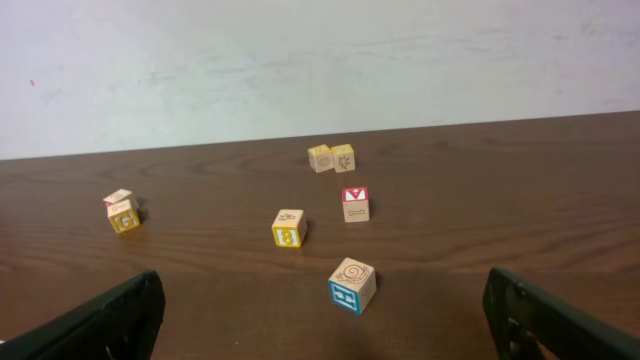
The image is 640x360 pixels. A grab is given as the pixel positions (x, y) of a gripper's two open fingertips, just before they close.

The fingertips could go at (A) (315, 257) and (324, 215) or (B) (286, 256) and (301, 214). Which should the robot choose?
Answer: B

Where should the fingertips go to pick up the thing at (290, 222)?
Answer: [[264, 245], [313, 220]]

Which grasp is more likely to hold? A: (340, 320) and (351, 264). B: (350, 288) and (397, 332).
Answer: A

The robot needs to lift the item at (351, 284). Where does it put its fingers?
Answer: [[325, 319], [373, 265]]

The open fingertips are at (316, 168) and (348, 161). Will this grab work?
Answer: No

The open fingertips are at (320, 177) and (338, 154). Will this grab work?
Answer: Yes

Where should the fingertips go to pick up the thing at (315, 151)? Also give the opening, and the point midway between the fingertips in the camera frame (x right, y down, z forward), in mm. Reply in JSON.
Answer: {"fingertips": [[303, 169], [360, 161]], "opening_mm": 87, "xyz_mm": [23, -20, 495]}

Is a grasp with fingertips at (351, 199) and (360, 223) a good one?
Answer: Yes

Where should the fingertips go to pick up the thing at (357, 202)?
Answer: [[336, 212], [377, 208]]

